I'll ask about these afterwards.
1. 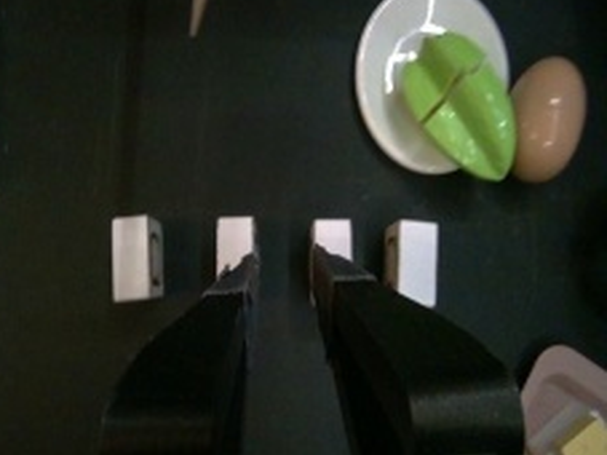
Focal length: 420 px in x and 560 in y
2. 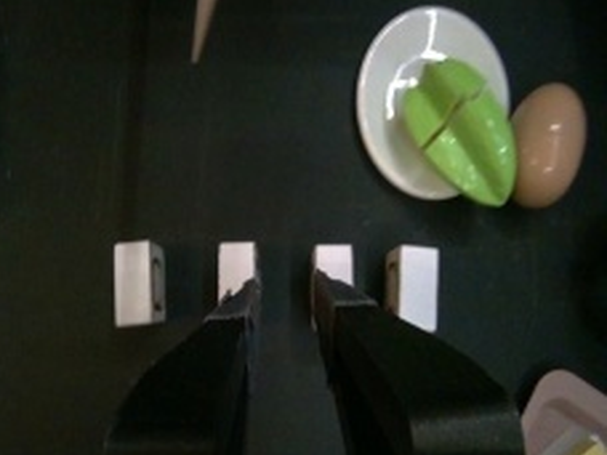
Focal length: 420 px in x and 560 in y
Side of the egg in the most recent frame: right.
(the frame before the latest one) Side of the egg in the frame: right.
